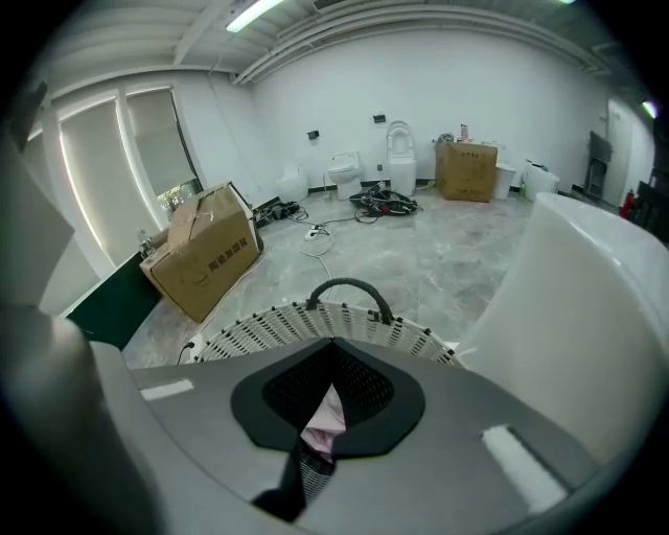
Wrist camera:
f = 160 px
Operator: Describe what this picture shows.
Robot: A wide-angle view from a gripper shows a pale pink cloth and a woven basket up close, with cardboard boxes, toilets and tangled cables in a white-walled room behind.
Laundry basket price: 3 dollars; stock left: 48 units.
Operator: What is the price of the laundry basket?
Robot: The laundry basket costs 3 dollars.
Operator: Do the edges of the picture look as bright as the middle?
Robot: No, the middle is brightly lit while the corners fade to black.
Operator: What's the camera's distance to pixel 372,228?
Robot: 1.29 meters
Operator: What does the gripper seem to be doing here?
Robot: It seems to be handling a piece of pale pink cloth near a woven basket.
